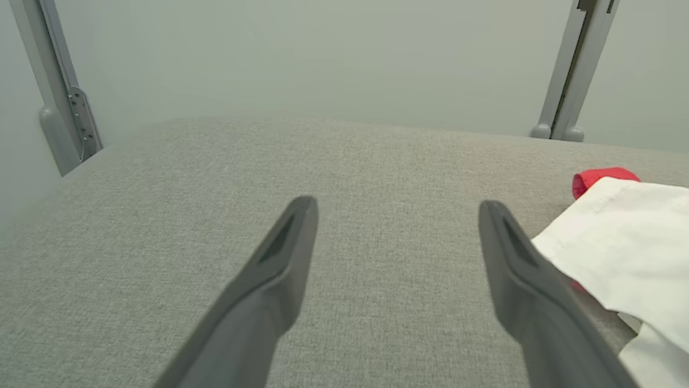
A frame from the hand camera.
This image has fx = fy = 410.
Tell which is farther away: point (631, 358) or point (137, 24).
point (137, 24)

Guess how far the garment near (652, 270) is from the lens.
22 cm

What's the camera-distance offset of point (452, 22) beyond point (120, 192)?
38 cm

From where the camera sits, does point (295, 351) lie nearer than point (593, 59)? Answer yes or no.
yes

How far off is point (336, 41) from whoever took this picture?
77 cm

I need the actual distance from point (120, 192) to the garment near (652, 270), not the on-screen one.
39 cm

